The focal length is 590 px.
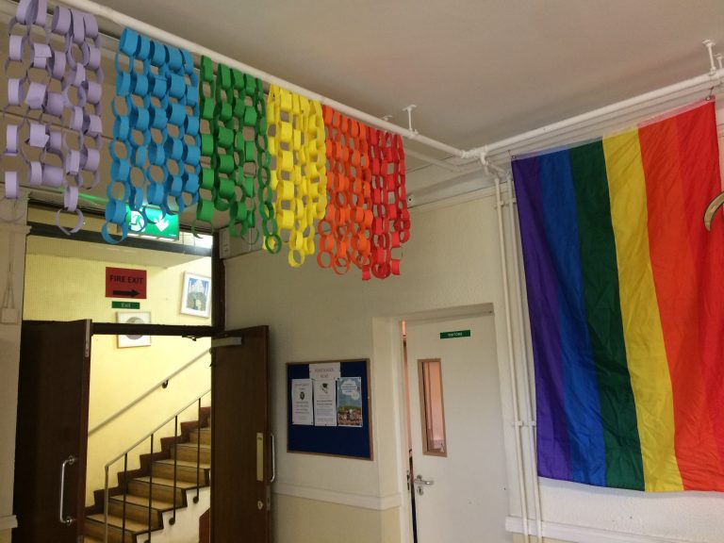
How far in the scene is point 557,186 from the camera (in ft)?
10.1

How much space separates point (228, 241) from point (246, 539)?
2383 mm

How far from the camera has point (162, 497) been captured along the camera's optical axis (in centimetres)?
580

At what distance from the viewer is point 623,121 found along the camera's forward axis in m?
2.98

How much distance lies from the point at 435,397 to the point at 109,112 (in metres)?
2.55

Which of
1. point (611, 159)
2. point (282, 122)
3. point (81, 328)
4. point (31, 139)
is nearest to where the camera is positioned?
point (31, 139)

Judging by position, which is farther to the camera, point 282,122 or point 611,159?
point 611,159

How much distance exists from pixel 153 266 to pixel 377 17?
3.07 metres

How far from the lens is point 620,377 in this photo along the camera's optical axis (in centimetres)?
281

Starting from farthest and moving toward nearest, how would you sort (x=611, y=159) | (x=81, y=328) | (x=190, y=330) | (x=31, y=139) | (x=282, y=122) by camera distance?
1. (x=190, y=330)
2. (x=81, y=328)
3. (x=611, y=159)
4. (x=282, y=122)
5. (x=31, y=139)

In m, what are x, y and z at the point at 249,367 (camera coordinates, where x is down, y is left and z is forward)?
(0.74, 0.87, 4.52)

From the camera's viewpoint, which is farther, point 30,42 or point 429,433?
point 429,433

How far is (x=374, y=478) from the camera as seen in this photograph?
3.79 metres

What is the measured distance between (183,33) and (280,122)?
1.72ft

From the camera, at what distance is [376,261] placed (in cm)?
263

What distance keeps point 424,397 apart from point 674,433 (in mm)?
1599

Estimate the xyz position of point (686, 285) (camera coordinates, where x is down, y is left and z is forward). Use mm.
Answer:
(62, -1476, 2658)

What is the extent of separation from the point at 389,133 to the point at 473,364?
1627mm

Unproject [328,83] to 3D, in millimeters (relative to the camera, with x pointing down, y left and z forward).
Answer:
(-868, 154, 2699)

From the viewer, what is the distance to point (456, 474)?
3.62 metres

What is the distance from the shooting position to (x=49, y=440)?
3596 mm

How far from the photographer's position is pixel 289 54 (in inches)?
95.8

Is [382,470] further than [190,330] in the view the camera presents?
No
